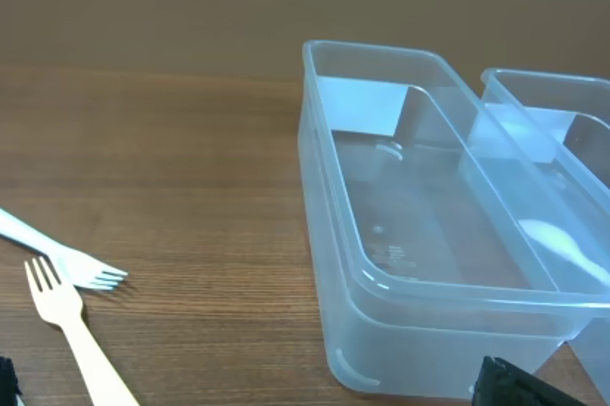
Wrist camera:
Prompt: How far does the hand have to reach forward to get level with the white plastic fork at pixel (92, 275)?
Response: Approx. 197mm.

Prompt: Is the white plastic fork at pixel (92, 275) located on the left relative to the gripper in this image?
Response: yes

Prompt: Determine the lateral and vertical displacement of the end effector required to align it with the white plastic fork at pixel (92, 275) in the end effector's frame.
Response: 104mm left, 107mm down.

